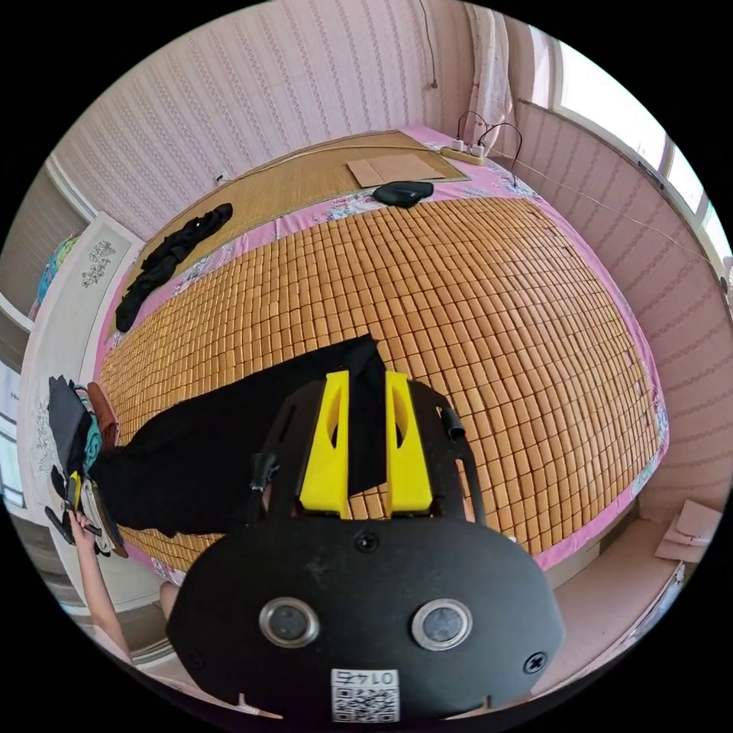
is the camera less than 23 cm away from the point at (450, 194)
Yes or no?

no

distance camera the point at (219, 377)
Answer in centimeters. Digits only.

33.6

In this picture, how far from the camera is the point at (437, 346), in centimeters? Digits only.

29.3

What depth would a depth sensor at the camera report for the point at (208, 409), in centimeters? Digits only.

31.5

